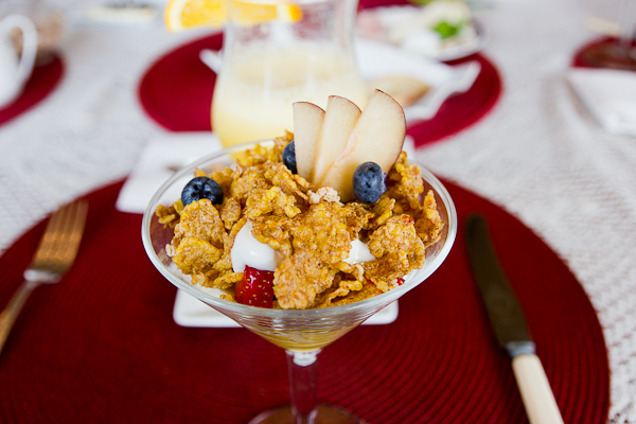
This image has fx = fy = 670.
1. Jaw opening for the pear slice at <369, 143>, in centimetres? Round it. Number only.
2
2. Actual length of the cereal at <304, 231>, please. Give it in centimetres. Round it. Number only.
11
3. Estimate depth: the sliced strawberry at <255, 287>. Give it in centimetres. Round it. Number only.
25
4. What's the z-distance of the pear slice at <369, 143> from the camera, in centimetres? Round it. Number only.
28
